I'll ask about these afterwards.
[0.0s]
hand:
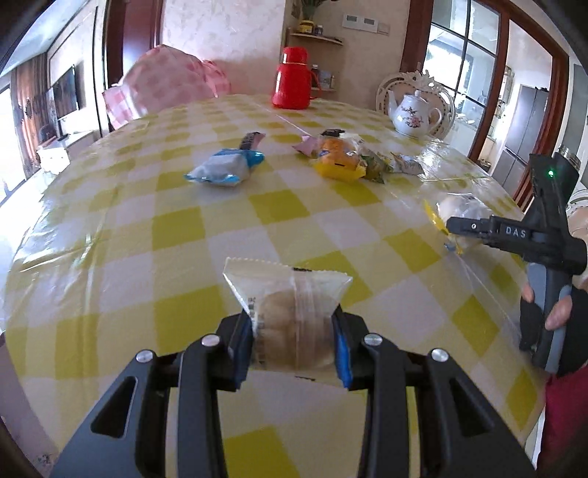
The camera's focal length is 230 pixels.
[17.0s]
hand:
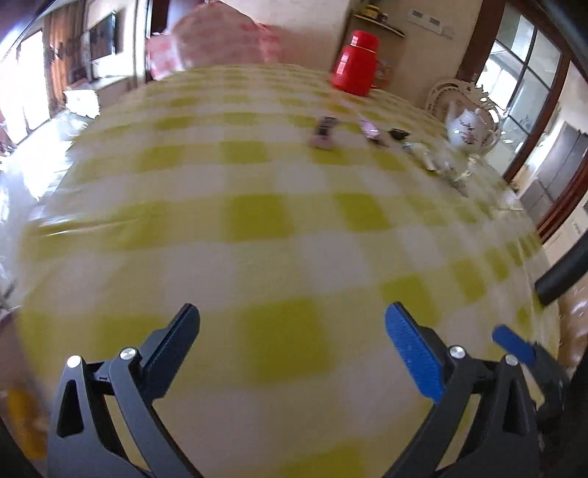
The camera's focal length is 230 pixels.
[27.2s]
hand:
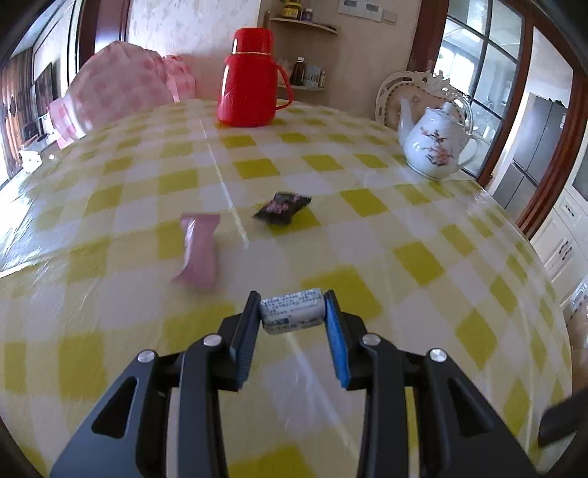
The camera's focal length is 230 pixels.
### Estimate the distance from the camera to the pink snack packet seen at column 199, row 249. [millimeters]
around 168 millimeters

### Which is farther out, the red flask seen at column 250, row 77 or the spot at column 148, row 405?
the red flask seen at column 250, row 77

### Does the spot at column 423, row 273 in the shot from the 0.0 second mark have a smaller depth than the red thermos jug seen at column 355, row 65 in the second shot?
yes

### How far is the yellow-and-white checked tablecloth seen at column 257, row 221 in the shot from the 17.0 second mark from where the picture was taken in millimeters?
around 202 millimeters

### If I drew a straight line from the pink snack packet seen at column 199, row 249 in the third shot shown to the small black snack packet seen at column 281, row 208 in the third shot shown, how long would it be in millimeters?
around 93 millimeters

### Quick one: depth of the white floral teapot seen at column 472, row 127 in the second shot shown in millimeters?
around 479 millimeters

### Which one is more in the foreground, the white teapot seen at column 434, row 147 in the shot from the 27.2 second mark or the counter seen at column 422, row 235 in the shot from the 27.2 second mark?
the counter

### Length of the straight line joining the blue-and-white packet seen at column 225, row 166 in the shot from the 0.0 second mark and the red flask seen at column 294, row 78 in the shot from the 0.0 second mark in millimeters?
around 589 millimeters

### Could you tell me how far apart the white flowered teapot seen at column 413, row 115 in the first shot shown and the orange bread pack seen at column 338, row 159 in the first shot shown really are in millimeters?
around 513 millimeters

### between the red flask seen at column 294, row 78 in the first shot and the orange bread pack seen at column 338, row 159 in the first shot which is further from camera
the red flask

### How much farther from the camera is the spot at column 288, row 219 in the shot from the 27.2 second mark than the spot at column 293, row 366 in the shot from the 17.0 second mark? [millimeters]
91 millimeters

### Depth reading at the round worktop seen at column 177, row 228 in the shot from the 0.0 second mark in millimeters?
around 213 millimeters

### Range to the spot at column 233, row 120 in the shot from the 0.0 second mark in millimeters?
around 536 millimeters

